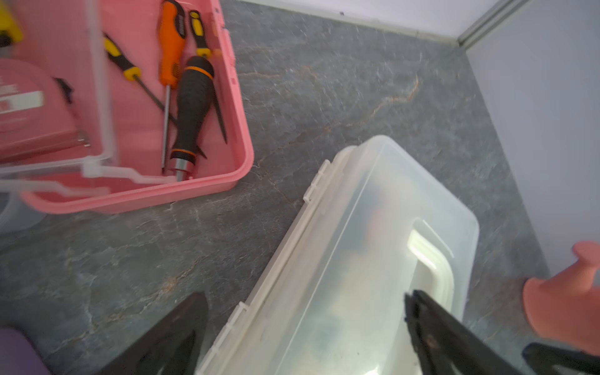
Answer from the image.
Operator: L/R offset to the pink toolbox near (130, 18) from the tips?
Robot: 0.212 m to the left
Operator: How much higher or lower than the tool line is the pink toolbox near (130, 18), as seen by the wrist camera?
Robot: 0.142 m up
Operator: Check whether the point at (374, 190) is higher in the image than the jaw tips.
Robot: yes
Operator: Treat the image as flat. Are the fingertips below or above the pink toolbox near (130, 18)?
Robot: below
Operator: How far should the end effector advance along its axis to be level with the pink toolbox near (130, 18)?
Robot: 0.254 m
